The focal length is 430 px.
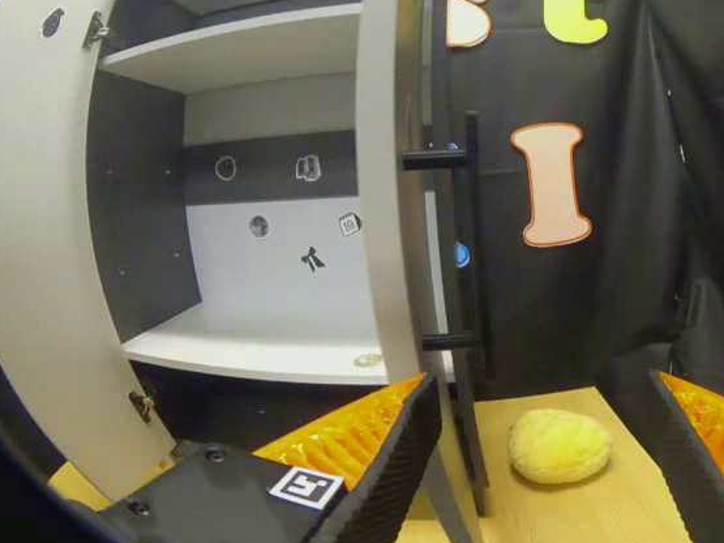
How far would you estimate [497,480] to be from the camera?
1.938 feet

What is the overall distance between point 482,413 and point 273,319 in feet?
1.516

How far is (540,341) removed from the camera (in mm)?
937

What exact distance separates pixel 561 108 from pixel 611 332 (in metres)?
0.624

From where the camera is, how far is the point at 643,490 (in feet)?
1.501

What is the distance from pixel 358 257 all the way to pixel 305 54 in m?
0.361

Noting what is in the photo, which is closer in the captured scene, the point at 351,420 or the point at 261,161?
the point at 351,420

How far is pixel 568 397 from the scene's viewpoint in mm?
804

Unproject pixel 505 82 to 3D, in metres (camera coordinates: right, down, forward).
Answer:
(0.294, -0.475, 0.809)

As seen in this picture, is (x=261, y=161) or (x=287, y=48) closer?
(x=287, y=48)

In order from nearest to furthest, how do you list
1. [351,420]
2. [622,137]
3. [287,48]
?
1. [351,420]
2. [287,48]
3. [622,137]

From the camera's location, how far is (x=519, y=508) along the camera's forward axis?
1.684 ft

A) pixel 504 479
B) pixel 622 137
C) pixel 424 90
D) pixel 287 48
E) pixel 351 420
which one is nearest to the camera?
pixel 351 420

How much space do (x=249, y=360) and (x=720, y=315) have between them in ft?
2.892

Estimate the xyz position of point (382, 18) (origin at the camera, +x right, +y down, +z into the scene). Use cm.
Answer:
(-0.1, -10.0, 12.9)

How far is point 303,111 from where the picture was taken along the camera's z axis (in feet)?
2.147

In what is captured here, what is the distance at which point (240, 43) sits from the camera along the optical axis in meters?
0.423

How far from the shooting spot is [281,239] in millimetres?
717

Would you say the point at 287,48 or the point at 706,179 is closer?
the point at 287,48

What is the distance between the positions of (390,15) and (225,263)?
678 mm

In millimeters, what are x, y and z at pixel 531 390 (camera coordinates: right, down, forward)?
(397, 356, 974)

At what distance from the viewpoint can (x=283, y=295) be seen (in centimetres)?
74.2

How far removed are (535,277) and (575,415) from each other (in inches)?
16.22
